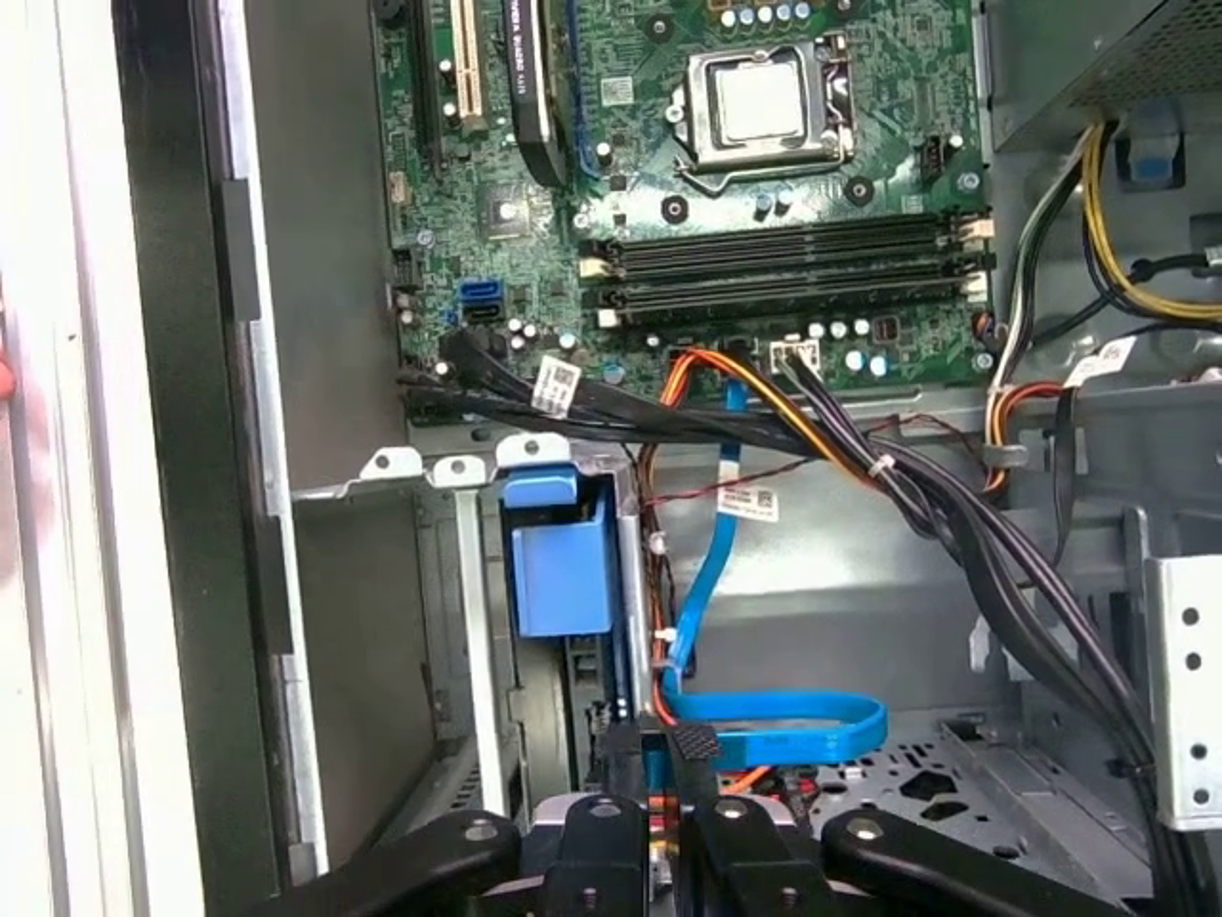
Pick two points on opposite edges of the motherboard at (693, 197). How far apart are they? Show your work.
Actual size: about 24.7 cm
Opposite edges: (388, 197), (986, 197)
Size in pixels = 986 - 388 = 598 px
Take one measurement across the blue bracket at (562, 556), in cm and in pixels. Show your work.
Actual size: about 4.1 cm
Opposite edges: (554, 466), (570, 635)
Size in pixels = sqrt((570 - 554)^2 + (635 - 466)^2) = 170 px
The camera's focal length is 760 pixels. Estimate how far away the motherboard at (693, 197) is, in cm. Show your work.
Distance from the camera = focal length * actual size / size in pixels = 760 * 24.7 / 598 = 31.4 cm
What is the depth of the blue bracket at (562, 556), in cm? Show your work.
Distance from the camera = focal length * actual size / size in pixels = 760 * 4.1 / 170 = 18.3 cm
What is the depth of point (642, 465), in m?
0.267
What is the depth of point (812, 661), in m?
0.336
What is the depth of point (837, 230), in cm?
30.6
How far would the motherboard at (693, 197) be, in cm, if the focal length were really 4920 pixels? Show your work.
Distance from the camera = focal length * actual size / size in pixels = 4920 * 24.7 / 598 = 203.2 cm
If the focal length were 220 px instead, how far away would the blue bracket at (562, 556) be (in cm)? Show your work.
Distance from the camera = focal length * actual size / size in pixels = 220 * 4.1 / 170 = 5.3 cm
